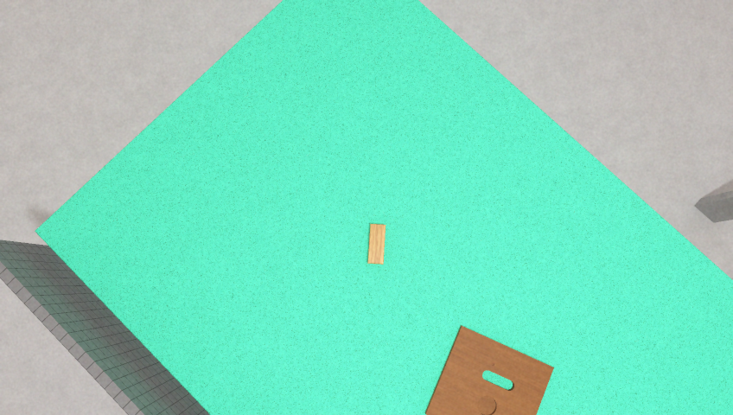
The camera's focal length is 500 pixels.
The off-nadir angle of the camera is 9 degrees.
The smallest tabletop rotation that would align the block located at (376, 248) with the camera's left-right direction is 86 degrees.
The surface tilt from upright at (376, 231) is 90 degrees.
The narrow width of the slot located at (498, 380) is 2.0 centimetres.
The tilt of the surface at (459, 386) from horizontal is 0 degrees.
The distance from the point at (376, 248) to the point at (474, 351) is 28.3 centimetres.
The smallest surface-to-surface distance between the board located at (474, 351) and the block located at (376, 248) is 19.9 centimetres.
